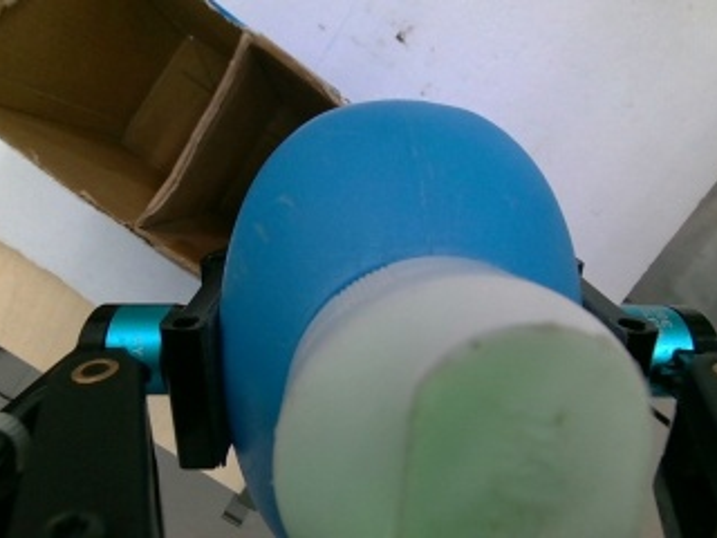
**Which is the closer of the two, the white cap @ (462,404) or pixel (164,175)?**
the white cap @ (462,404)

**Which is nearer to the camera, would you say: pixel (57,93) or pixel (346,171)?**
pixel (346,171)

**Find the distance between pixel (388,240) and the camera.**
7.6 centimetres

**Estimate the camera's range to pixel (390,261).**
7.5 centimetres

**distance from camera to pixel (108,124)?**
33.1 centimetres

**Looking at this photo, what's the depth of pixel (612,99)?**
36.2 centimetres

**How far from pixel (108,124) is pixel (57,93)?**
6.6 centimetres

